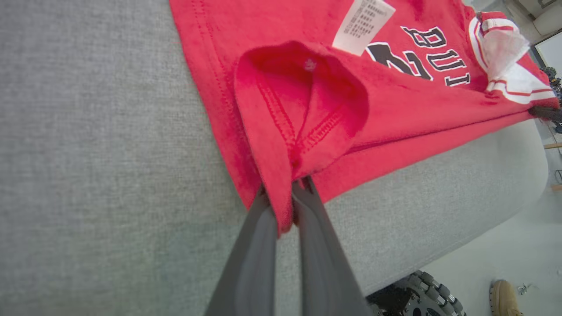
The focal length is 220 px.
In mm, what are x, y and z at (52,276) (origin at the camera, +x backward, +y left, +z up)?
(-80, 93, -52)

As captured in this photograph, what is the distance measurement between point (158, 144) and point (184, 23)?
0.234 feet

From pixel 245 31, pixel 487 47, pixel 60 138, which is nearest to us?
pixel 60 138

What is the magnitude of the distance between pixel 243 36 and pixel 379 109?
10.9 cm

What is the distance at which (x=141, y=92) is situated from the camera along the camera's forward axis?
0.105m

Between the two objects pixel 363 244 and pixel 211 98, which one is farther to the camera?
pixel 363 244

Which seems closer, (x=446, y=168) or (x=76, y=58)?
(x=76, y=58)

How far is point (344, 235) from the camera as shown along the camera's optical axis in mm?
142

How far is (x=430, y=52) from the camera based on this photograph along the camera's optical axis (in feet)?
0.741

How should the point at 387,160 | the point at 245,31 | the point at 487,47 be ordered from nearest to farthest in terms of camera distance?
the point at 245,31, the point at 387,160, the point at 487,47

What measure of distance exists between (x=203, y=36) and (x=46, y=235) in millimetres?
121

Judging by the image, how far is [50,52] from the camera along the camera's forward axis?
92 millimetres

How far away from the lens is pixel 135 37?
10.8 centimetres

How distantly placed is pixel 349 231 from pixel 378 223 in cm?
2.9

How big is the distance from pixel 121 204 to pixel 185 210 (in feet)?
0.090

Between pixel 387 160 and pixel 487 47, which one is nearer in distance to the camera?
pixel 387 160

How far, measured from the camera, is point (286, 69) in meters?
0.134

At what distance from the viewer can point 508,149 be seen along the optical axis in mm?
281

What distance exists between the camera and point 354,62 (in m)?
0.159

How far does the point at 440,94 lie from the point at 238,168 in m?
0.192

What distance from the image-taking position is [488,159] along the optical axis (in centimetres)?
24.5

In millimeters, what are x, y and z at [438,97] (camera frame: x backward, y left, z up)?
(-186, -140, 47)

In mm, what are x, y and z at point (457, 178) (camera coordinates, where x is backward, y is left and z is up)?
(-209, -177, -29)
